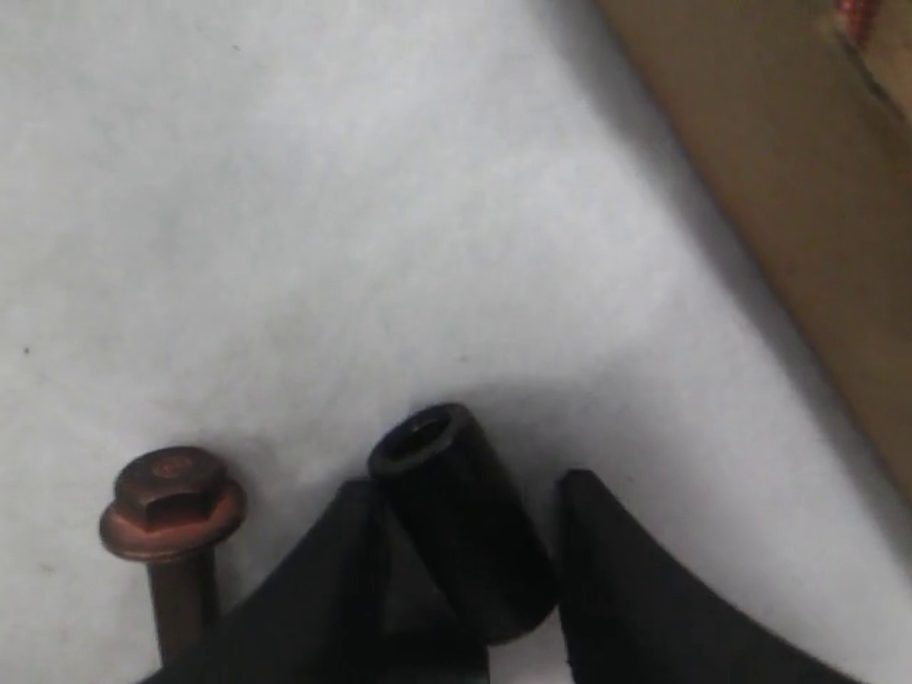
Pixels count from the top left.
Q: Let's figure out how wide the smooth black cylindrical sleeve at pixel (448, 488) is. (in centimetres) Number only.
A: 1.7
Q: The smooth black cylindrical sleeve at pixel (448, 488) — how long is it in centimetres? Number only.
A: 3.7
Q: Estimate how far the bolt at pixel (178, 505) lies from the smooth black cylindrical sleeve at pixel (448, 488) in the physical scene. (in centimetres) Number only.
A: 4.1
